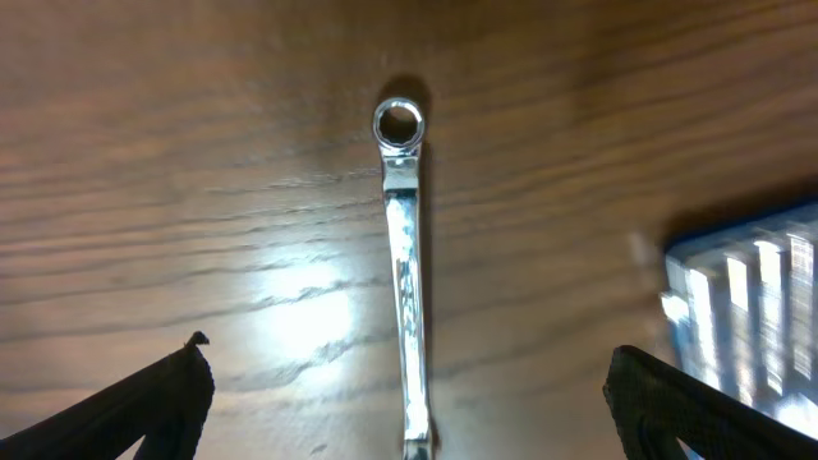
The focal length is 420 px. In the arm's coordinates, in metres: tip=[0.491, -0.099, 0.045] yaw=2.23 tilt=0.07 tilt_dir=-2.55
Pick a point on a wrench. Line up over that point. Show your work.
Wrench: at (403, 256)
Where the gripper would land: (405, 275)
Offset right in the image ≈ 0.000 m
Offset up in the image ≈ 0.008 m
Image right, in the arm's axes = (cos(yaw), sin(yaw)) = (cos(2.23), sin(2.23)) = (-0.612, 0.790)
Image up, in the arm's axes = (-sin(yaw), cos(yaw)) = (-0.790, -0.612)
Move = offset right * image right + offset up * image up = 0.000 * (-0.612, 0.790) + 0.008 * (-0.790, -0.612) = (-0.006, -0.005) m
Goal = tip + move = (0.491, -0.099) + (-0.006, -0.005) = (0.485, -0.104) m
Distance to move = sqrt((-0.006)^2 + (-0.005)^2) = 0.008 m
Lined up before moving (within 0.02 m)? 0.008 < 0.02, so yes
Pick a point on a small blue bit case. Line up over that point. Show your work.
Small blue bit case: at (749, 307)
Where the gripper would land: (405, 275)
Offset right in the image ≈ 0.119 m
Offset up in the image ≈ -0.008 m
Image right, in the arm's axes = (cos(yaw), sin(yaw)) = (cos(2.23), sin(2.23)) = (-0.612, 0.790)
Image up, in the arm's axes = (-sin(yaw), cos(yaw)) = (-0.790, -0.612)
Move = offset right * image right + offset up * image up = 0.119 * (-0.612, 0.790) + (-0.008) * (-0.790, -0.612) = (-0.067, 0.099) m
Goal = tip + move = (0.491, -0.099) + (-0.067, 0.099) = (0.424, 0.000) m
Distance to move = sqrt((-0.067)^2 + 0.099^2) = 0.120 m
Lined up before moving (within 0.02 m)? 0.120 >= 0.02, so no
